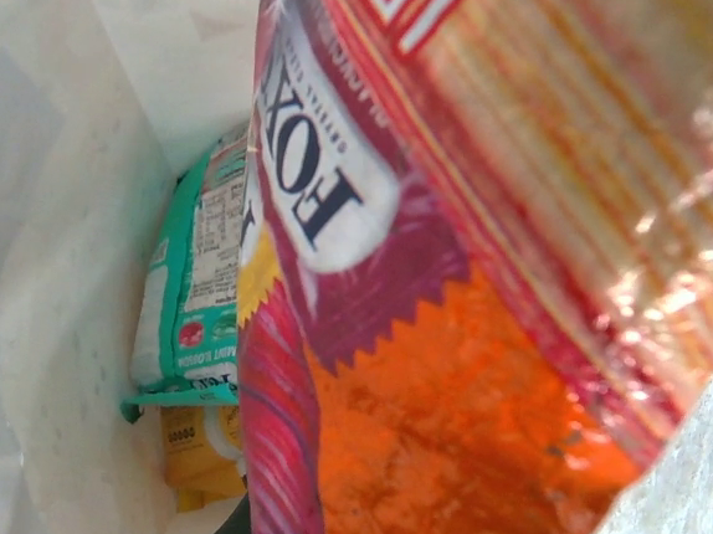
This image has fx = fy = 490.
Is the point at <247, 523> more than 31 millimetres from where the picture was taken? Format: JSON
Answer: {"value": true}
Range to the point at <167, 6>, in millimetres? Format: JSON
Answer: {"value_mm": 162}
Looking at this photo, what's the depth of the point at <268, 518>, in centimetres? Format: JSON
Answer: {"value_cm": 5.8}
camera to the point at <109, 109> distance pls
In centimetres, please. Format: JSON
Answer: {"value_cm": 18.7}
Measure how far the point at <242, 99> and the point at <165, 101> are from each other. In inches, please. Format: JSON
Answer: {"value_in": 1.3}
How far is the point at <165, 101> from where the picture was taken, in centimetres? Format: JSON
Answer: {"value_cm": 21.6}
